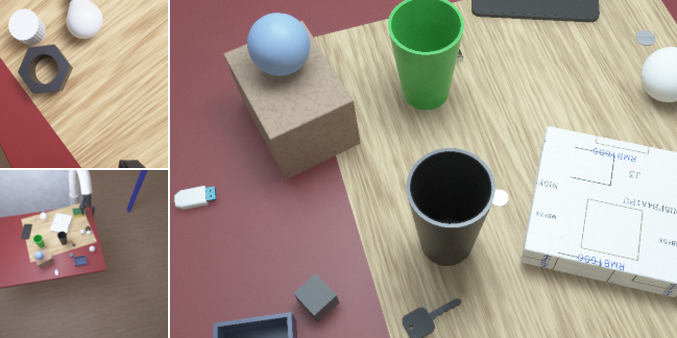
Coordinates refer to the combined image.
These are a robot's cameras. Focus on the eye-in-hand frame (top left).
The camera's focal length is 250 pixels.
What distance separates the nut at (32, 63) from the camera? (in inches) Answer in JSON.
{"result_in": 8.4}

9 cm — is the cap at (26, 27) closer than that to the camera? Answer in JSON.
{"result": false}

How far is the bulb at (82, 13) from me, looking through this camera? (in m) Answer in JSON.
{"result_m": 0.195}

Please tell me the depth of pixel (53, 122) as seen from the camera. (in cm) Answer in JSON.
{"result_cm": 22.4}

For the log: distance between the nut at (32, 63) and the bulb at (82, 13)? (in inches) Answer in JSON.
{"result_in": 2.3}

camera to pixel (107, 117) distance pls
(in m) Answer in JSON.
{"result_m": 0.221}

